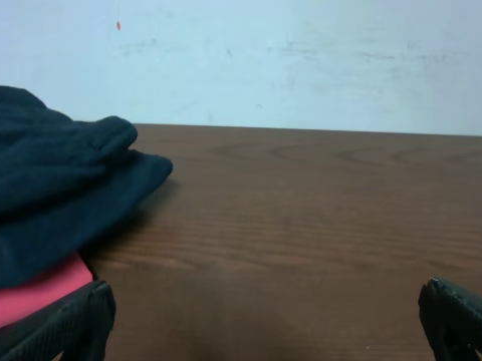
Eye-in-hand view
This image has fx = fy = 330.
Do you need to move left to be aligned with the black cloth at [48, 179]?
yep
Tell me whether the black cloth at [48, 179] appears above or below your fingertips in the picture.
The black cloth at [48, 179] appears above the fingertips in the picture.
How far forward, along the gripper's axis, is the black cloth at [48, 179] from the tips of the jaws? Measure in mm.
163 millimeters from the fingertips.
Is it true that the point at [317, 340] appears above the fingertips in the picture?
Nope.
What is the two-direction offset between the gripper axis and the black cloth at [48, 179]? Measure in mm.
Go 176 millimeters to the left and 41 millimeters down.
